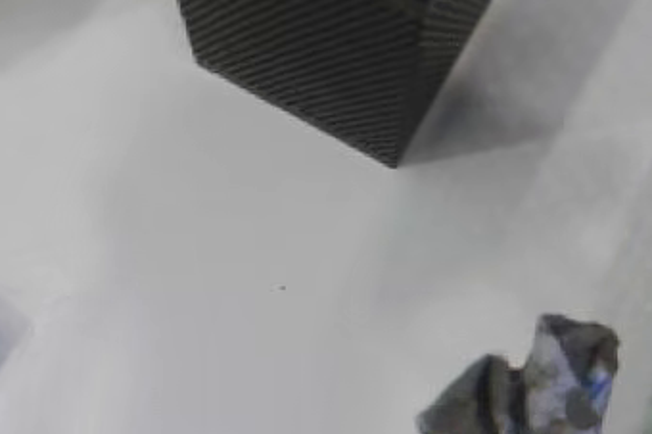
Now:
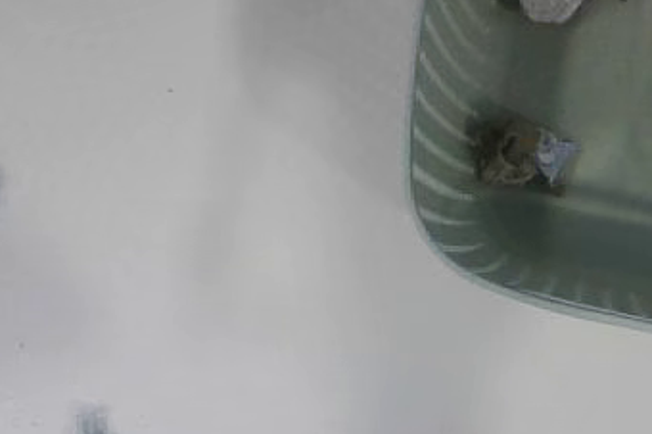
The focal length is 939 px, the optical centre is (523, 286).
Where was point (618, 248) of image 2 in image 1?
out of view
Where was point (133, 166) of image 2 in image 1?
[206, 365]
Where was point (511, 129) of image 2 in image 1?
out of view
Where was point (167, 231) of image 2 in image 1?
out of view
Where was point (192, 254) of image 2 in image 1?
out of view
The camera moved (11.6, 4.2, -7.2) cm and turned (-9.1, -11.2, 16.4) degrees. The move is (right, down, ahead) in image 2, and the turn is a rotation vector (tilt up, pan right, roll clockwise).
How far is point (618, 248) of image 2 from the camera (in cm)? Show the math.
Same point in image 1: out of view, so can't triangulate
Estimated depth ≈ 35.1 cm
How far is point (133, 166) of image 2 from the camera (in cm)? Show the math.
Same point in image 1: (206, 365)
Lens distortion: small
Corrected for the turn = (206, 365) rotated by (9.1, 11.2, -16.4) degrees = (412, 274)
Disparity in x = 412 − 133 = 279 px
Pixels from centre = 412 − 523 = -111 px
Depth = (focal length × move right − pixels from centre × move ahead) / disparity = (939 × 11.6 − (-111) × (-7.2)) / 279 = (10892.4 − 799.2) / 279 = 10093.2 / 279 = 36.2 cm
